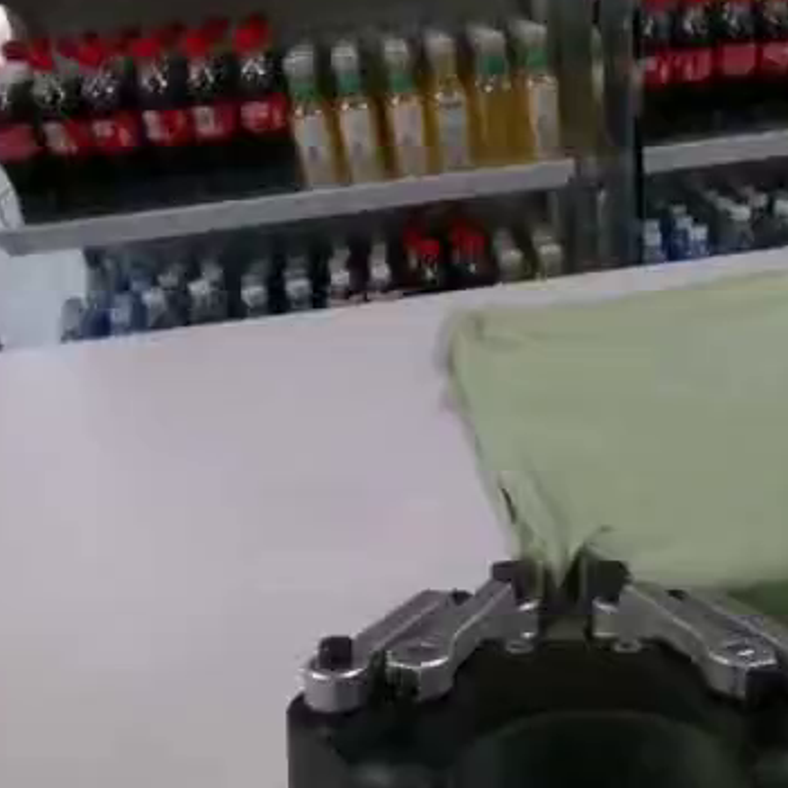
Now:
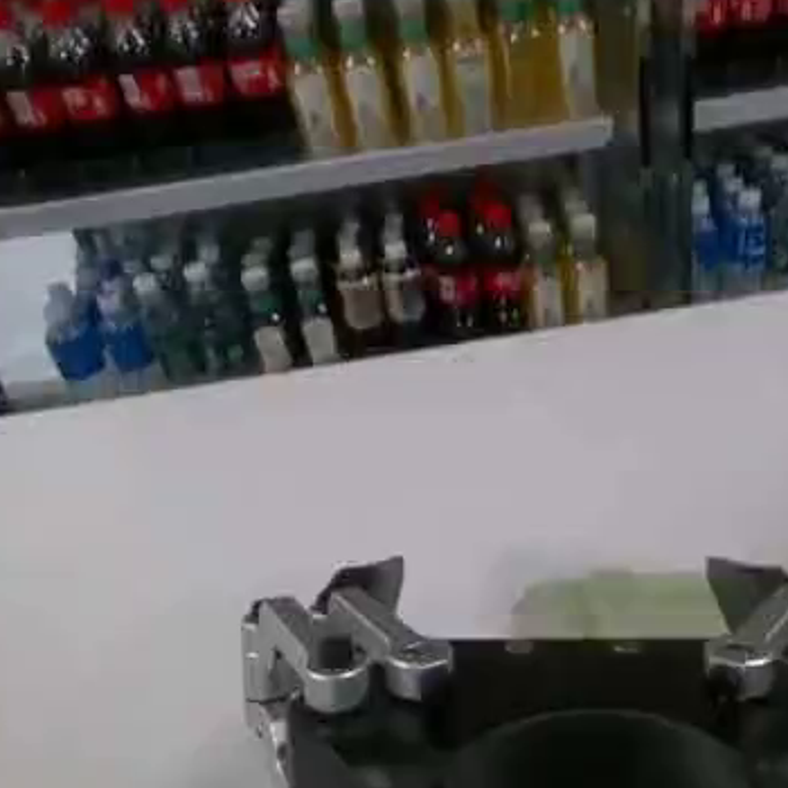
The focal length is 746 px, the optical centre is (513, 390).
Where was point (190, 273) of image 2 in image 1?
[194, 289]
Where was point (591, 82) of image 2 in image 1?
[555, 129]
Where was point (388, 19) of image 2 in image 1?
[379, 70]
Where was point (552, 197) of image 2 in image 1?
[522, 230]
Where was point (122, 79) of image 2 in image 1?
[145, 115]
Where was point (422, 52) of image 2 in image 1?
[408, 99]
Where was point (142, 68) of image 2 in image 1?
[164, 106]
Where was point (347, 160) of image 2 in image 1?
[340, 191]
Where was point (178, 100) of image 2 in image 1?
[193, 134]
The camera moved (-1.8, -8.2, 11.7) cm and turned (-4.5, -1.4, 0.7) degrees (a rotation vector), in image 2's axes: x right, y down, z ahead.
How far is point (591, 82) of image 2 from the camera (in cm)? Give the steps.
Same point in image 1: (555, 129)
Lens distortion: small
Corrected for the turn = (555, 129) rotated by (4.5, 1.4, -0.7) degrees = (571, 60)
Disparity in y = 60 - 82 = -22 px
Pixels from centre = 60 - 390 = -330 px
Depth = (focal length * move down - pixels from centre * move ahead) / disparity = (746 * (-8.2) - (-330) * 11.7) / (-22) = (-6117.2 - (-3861)) / (-22) = -2256.2 / (-22) = 102.6 cm
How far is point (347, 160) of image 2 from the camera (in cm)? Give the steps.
Same point in image 1: (340, 191)
Lens distortion: small
Corrected for the turn = (340, 191) rotated by (4.5, 1.4, -0.7) degrees = (352, 130)
Disparity in y = 130 - 160 = -30 px
Pixels from centre = 130 - 390 = -260 px
Depth = (focal length * move down - pixels from centre * move ahead) / disparity = (746 * (-8.2) - (-260) * 11.7) / (-30) = (-6117.2 - (-3042)) / (-30) = -3075.2 / (-30) = 102.5 cm
